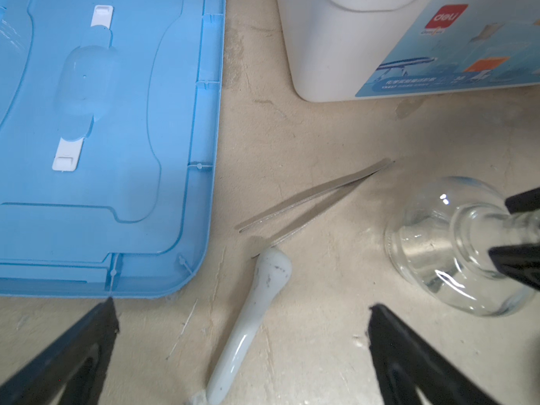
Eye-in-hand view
Prompt: If I push the red square near (446,16) from its left side, will it move toward the centre or away from the centre of the photo?
Response: Away from the centre.

Prompt: On which side of the red square near (446,16), left or right as the camera sees it, should a brace go so it doesn't tip when the gripper pulls it sideways?
Response: Left.

